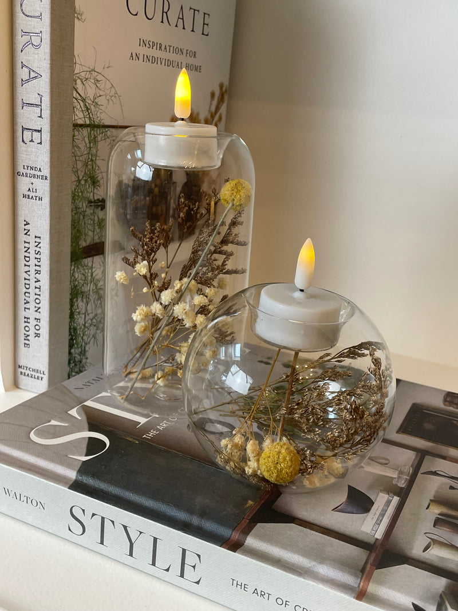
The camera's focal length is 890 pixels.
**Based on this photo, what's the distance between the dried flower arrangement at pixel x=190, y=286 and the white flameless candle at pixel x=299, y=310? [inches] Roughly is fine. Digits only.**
4

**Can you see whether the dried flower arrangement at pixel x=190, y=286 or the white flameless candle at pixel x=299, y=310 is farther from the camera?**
dried flower arrangement

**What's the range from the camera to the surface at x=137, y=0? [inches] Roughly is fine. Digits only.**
21

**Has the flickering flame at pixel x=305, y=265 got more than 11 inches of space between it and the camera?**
Yes

